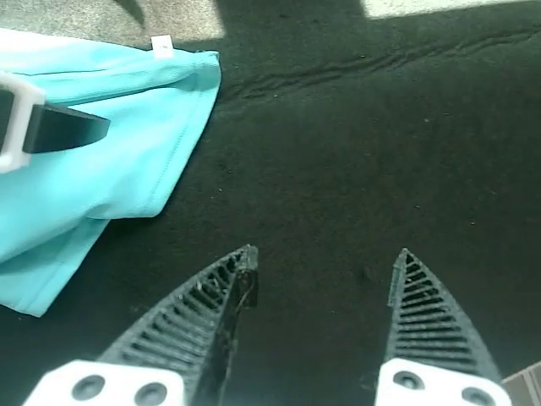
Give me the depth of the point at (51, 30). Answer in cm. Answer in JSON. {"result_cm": 30.3}
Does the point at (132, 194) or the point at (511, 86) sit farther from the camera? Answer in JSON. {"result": "point at (511, 86)"}
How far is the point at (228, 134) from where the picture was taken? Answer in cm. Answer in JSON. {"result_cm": 31.8}
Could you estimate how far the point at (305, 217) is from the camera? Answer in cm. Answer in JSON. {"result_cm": 32.0}
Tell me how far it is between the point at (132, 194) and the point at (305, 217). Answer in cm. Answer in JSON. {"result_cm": 13.9}
